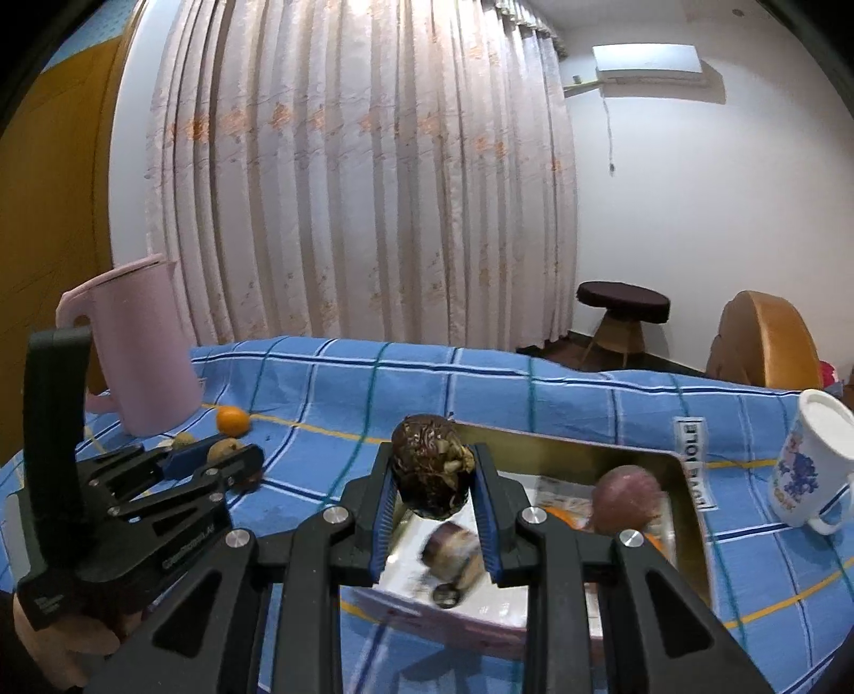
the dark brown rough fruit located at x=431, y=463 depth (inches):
3.9
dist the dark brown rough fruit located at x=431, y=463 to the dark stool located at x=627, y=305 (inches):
72.9
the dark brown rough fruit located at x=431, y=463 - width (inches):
1.1
